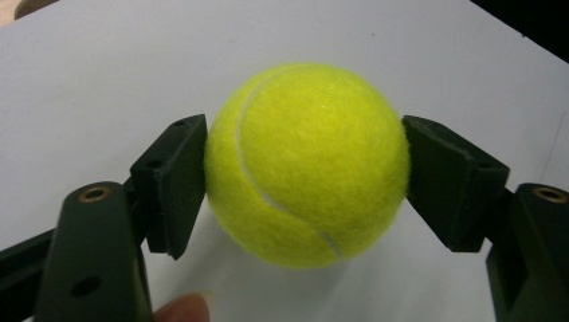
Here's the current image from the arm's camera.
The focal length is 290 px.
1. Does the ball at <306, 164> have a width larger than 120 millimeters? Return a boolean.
False
